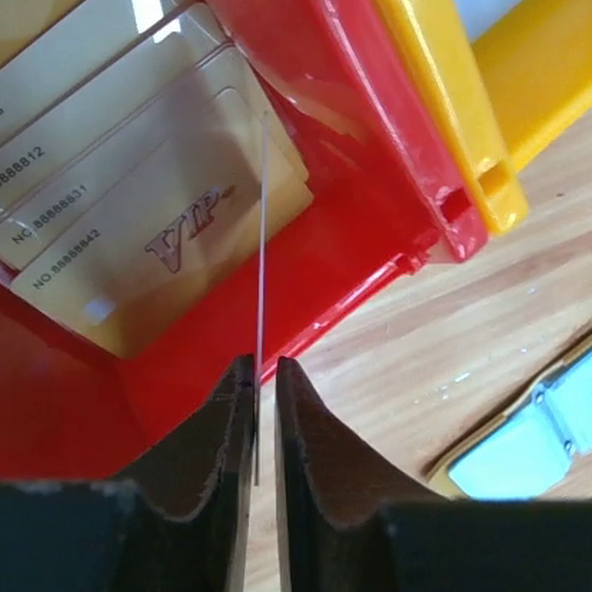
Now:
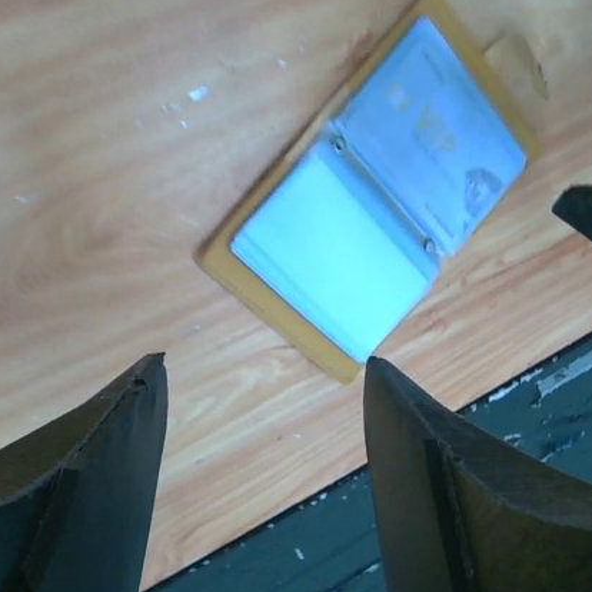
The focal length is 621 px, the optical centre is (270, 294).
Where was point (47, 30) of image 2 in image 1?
[382, 355]
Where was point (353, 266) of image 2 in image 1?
[520, 473]
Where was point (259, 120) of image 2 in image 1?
[494, 386]
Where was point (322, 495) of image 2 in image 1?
hidden
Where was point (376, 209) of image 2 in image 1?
[550, 437]
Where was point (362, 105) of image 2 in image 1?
[569, 376]
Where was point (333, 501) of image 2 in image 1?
hidden
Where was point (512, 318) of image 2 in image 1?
out of view
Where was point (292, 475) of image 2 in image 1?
hidden
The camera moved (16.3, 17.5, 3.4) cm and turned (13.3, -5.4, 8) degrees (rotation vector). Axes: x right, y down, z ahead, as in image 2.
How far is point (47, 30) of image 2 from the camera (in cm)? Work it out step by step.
Match in image 1: (382, 355)
Lens distortion: small
Corrected for the turn = (382, 355) rotated by (-13.3, 5.4, -8) degrees = (469, 487)
Disparity in y = 487 - 30 = 457 px
Pixels from centre = 487 - 294 = 193 px
Depth = (focal length × move down - pixels from centre × move ahead) / disparity = (621 × 17.5 - 193 × 3.4) / 457 = (10867.5 - 656.2) / 457 = 10211.3 / 457 = 22.3 cm
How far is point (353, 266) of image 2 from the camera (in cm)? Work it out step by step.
Match in image 1: (520, 473)
Lens distortion: small
Corrected for the turn = (520, 473) rotated by (-13.3, 5.4, -8) degrees = (657, 608)
Disparity in y = 608 - 266 = 342 px
Pixels from centre = 608 - 294 = 314 px
Depth = (focal length × move down - pixels from centre × move ahead) / disparity = (621 × 17.5 - 314 × 3.4) / 342 = (10867.5 - 1067.6) / 342 = 9799.9 / 342 = 28.7 cm
